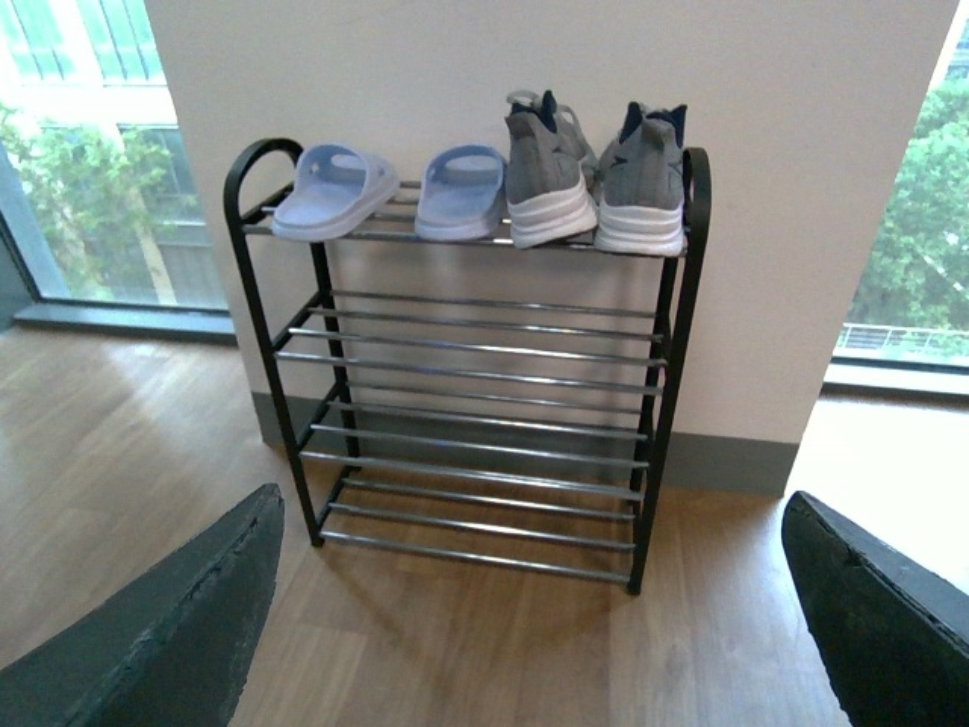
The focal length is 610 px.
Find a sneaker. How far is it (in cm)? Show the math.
Location: (641, 167)
Edge pixels: (638, 252), (647, 108)
Span in pixels = sqrt((647 - 638)^2 + (252 - 108)^2) = 144 px
Real span ≈ 12.7 cm
Distance from the camera = focal length * real span / span in pixels = 610 * 12.7 / 144 = 53.8 cm
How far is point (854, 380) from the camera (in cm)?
122.6
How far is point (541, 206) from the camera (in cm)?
56.7
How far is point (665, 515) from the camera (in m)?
0.976
